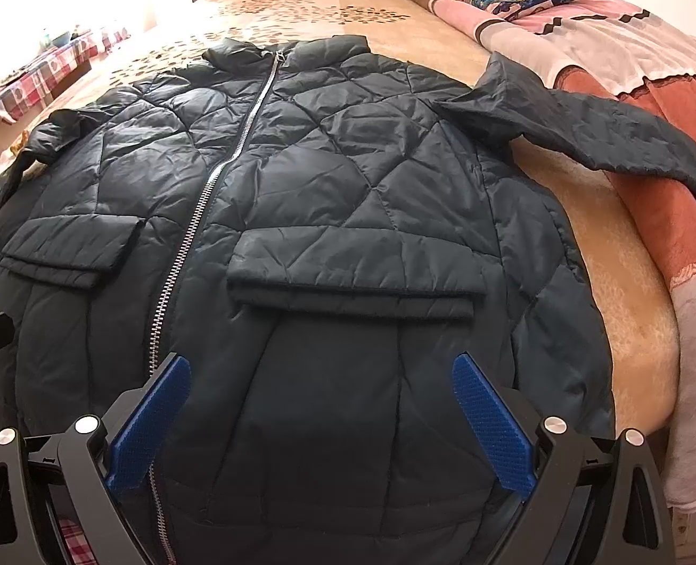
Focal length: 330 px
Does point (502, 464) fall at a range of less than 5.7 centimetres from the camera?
No.
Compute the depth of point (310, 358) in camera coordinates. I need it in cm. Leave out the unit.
16.0
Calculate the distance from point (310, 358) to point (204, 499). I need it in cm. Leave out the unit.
9.7
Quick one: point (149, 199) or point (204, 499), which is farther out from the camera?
point (149, 199)
